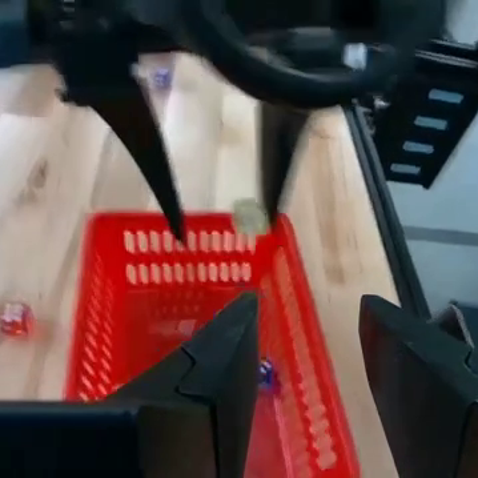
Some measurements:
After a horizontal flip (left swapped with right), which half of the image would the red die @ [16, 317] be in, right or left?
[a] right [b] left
[a] right
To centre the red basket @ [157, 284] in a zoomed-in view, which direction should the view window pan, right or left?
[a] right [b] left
[b] left
